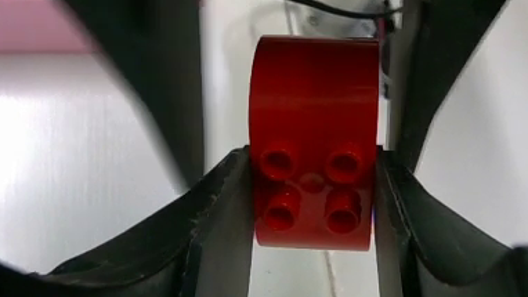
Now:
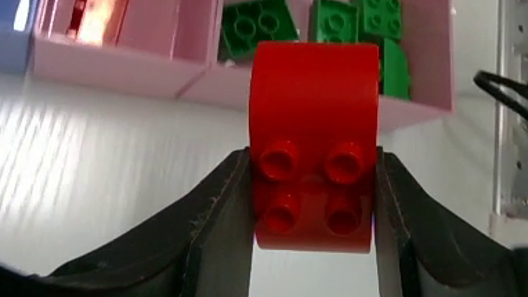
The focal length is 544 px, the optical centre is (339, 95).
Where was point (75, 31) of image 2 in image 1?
out of view
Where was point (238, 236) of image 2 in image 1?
on the gripper
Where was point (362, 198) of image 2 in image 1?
moved
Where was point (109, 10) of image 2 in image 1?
out of view
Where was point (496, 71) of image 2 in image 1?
out of view
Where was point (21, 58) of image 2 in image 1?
out of view
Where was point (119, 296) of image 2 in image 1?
on the gripper
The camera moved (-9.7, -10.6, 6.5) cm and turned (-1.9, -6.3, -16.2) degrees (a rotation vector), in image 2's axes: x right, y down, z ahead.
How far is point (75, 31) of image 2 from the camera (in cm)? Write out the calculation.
Match in image 1: out of view, so can't triangulate
Estimated depth ≈ 27.9 cm
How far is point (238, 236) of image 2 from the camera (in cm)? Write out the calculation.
Match in image 1: it moves with the camera, so can't triangulate
Estimated depth ≈ 11.5 cm
